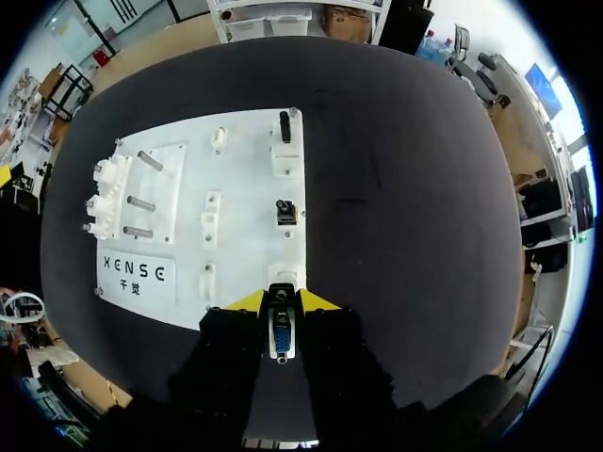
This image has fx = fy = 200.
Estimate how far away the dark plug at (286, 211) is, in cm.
17.5
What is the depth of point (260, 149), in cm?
20.5
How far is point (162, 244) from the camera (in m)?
0.188
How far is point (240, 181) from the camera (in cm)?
19.9
